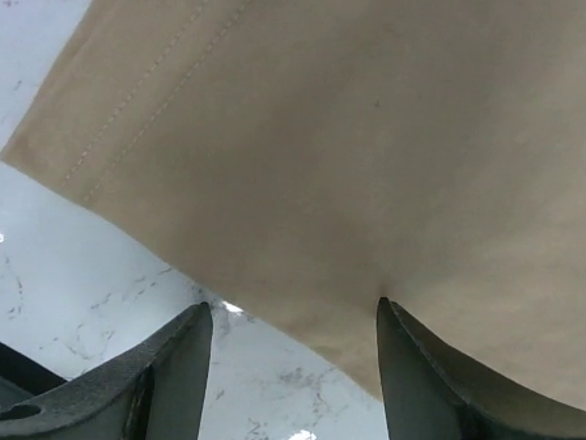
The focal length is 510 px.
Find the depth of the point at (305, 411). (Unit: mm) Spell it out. one hundred sixty-nine millimetres
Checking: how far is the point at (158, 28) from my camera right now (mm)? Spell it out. one hundred twenty millimetres
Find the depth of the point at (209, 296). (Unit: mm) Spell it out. one hundred forty-nine millimetres
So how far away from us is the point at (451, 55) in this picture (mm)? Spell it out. one hundred twenty-four millimetres
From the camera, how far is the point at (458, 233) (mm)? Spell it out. one hundred forty-three millimetres
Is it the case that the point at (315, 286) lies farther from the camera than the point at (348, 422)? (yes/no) no
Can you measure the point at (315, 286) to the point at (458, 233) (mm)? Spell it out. forty-three millimetres
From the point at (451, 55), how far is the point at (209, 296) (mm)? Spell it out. ninety-one millimetres
